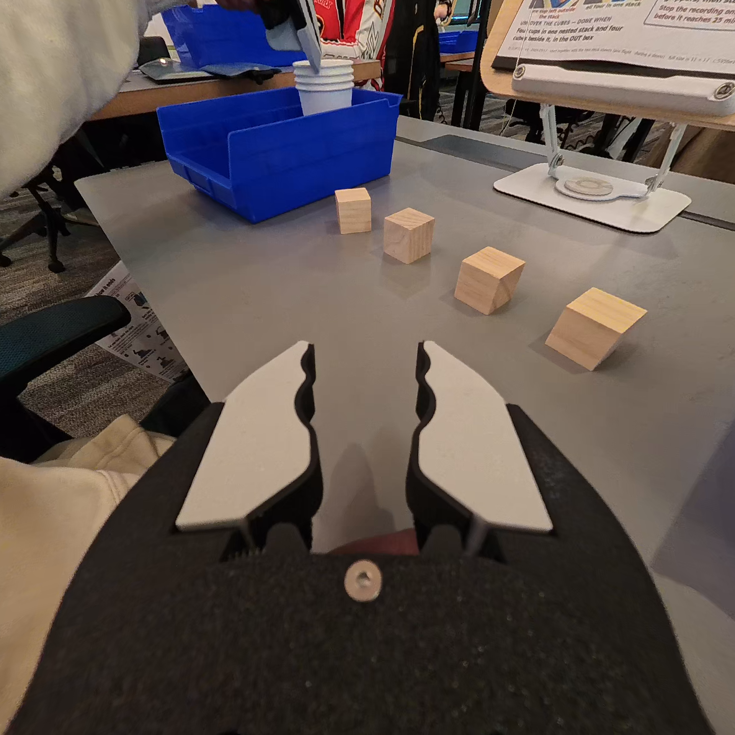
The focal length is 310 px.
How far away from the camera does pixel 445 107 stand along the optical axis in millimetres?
3537

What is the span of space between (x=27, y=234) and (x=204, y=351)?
102.56 inches

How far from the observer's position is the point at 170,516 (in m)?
0.06

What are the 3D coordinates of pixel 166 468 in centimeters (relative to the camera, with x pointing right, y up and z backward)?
(-4.6, -2.3, -7.1)

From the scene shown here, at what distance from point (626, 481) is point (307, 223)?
1.367 ft

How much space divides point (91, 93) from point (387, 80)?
5.056 ft

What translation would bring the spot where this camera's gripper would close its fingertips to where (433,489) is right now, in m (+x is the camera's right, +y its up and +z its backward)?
(0.015, -0.036, 0.075)

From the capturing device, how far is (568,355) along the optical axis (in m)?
0.24

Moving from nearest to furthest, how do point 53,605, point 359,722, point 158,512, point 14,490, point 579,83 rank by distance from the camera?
point 359,722 → point 158,512 → point 53,605 → point 14,490 → point 579,83

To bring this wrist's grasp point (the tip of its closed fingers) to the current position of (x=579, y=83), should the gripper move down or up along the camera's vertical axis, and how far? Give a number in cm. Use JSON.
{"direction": "up", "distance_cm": 28.4}

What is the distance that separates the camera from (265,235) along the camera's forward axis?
391mm

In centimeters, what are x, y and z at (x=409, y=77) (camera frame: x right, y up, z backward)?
(17.8, 122.2, -130.1)

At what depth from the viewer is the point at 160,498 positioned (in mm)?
65

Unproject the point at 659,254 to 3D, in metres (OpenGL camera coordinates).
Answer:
(0.322, 0.125, -0.341)

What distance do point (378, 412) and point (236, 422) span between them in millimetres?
137

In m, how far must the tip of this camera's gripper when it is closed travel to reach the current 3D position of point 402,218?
0.24

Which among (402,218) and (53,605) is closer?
(53,605)

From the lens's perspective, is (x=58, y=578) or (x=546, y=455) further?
(x=58, y=578)

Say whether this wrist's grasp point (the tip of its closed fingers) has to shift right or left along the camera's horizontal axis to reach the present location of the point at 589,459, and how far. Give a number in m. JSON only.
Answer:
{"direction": "right", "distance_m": 0.136}

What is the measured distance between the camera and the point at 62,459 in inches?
10.79

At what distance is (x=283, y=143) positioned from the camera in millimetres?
372

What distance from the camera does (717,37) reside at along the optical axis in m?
0.27

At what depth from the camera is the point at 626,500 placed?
0.17 metres

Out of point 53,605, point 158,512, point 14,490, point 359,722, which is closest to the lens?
point 359,722

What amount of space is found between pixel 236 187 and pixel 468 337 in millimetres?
322

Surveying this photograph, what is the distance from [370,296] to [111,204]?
0.46 metres

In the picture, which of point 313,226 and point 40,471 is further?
point 313,226
